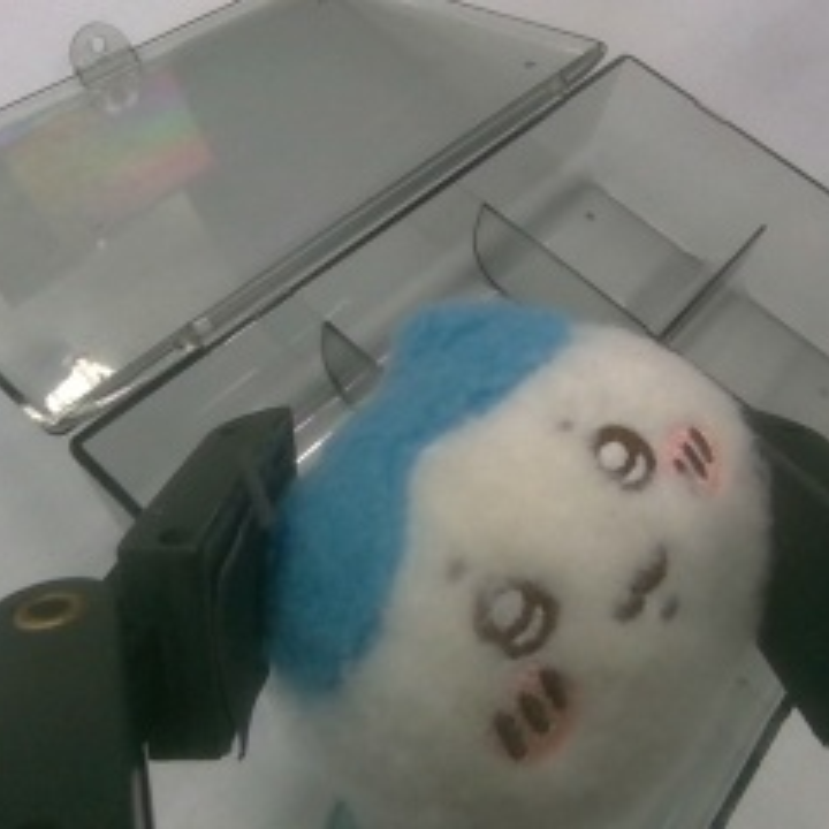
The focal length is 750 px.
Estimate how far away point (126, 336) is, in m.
0.190
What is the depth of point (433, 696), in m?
0.067
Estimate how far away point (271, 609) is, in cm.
7.9
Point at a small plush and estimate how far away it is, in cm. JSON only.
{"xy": [519, 544], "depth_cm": 6.7}
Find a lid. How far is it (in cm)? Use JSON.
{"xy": [105, 222], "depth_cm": 20.6}
